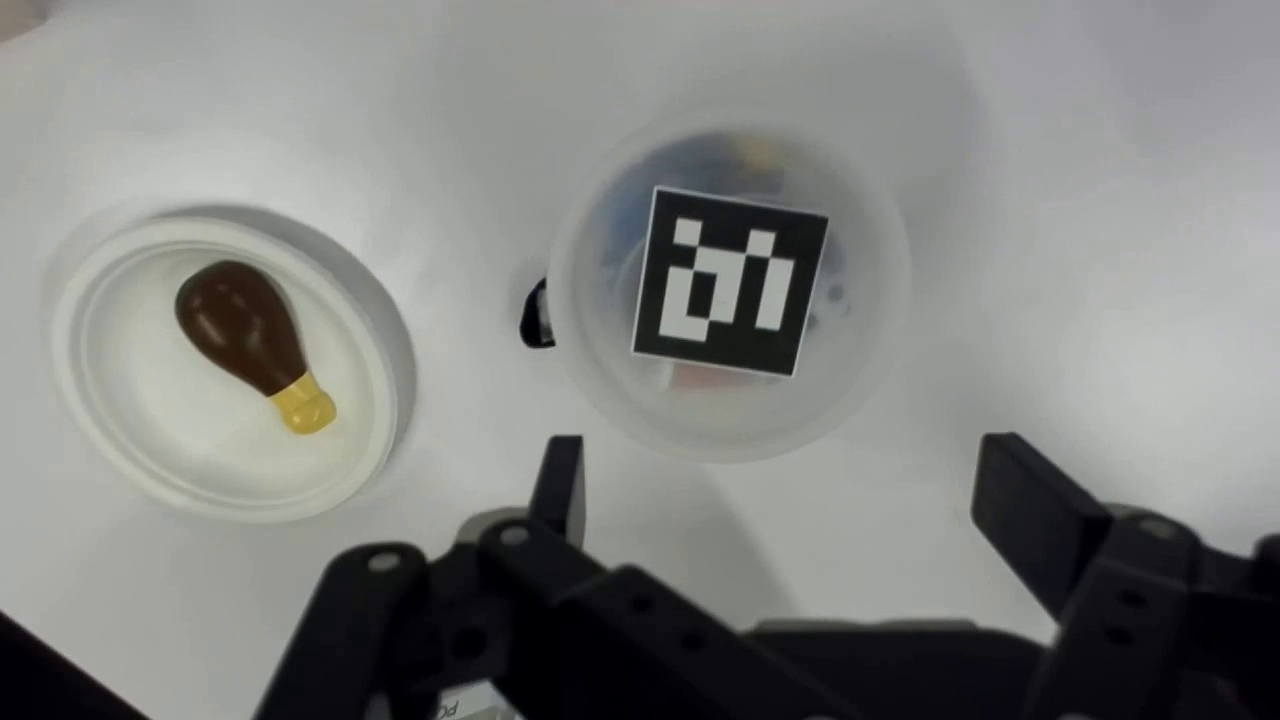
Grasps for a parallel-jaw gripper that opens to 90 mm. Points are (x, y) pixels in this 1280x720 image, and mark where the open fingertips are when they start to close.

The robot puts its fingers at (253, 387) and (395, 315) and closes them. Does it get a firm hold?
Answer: Yes

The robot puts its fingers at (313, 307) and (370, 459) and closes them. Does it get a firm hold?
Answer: No

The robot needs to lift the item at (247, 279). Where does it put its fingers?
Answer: [[264, 402], [424, 371]]

